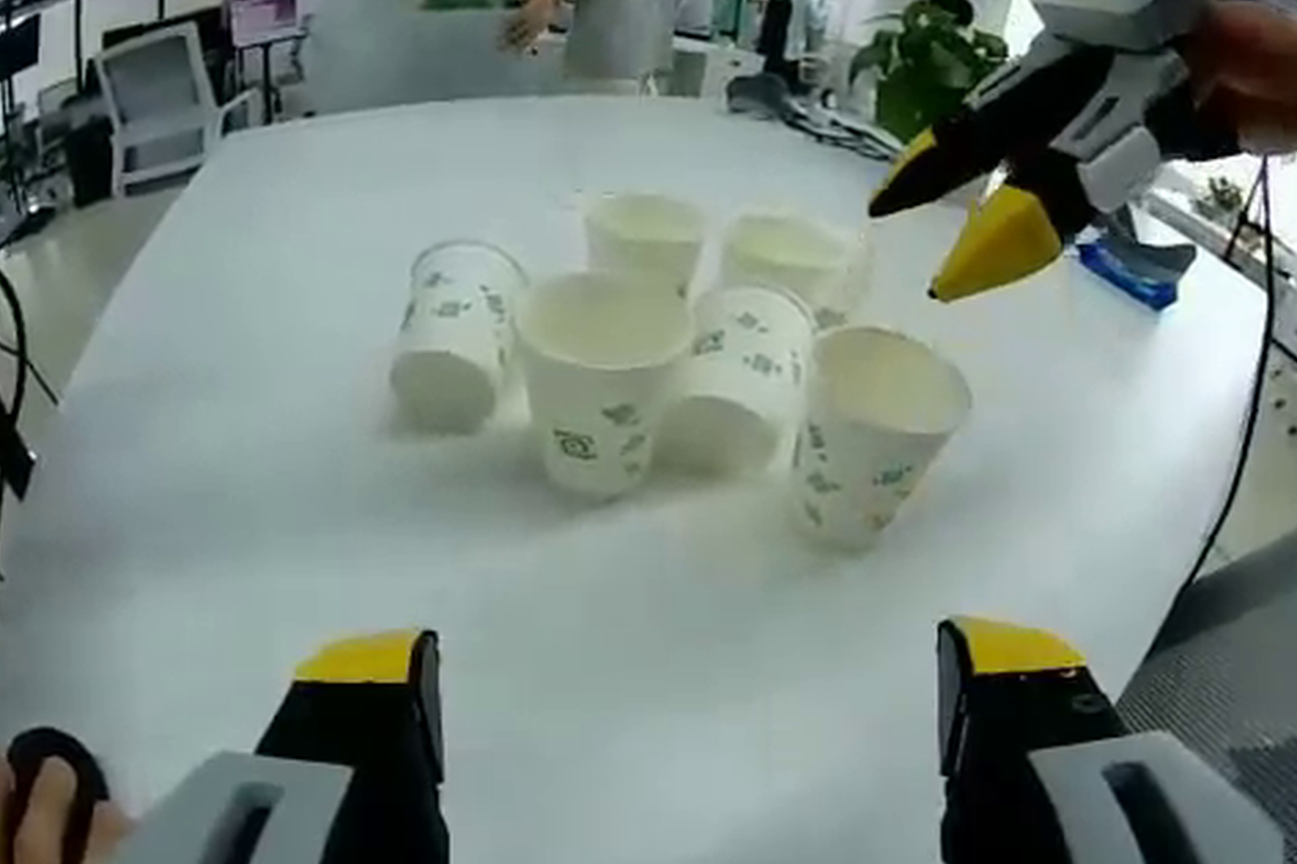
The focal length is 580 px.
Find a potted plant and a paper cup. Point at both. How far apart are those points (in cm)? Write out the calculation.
Potted plant: at (933, 61), depth ≈ 69.3 cm
Paper cup: at (604, 338), depth ≈ 24.9 cm
Offset in the image plane ≈ 57.6 cm
Depth offset = 69.3 - 24.9 = 44.4 cm
Total distance = sqrt(offset in the image plane^2 + depth offset^2) = sqrt(57.6^2 + 44.4^2) = 72.7 cm
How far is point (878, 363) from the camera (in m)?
0.25
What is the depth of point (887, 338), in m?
0.26
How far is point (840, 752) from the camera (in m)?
0.17
